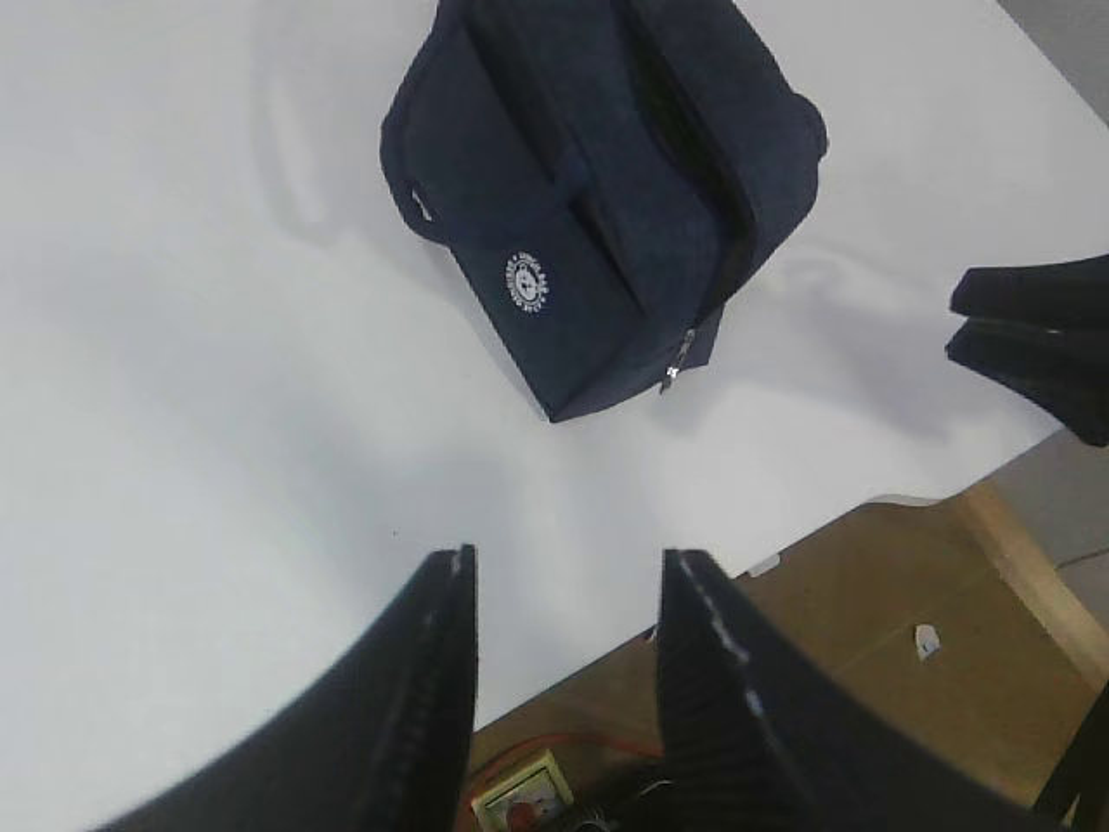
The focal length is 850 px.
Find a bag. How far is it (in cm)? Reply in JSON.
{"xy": [610, 156], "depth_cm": 37.9}
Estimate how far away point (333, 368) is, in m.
0.50
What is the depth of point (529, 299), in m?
0.46
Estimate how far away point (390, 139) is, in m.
0.48
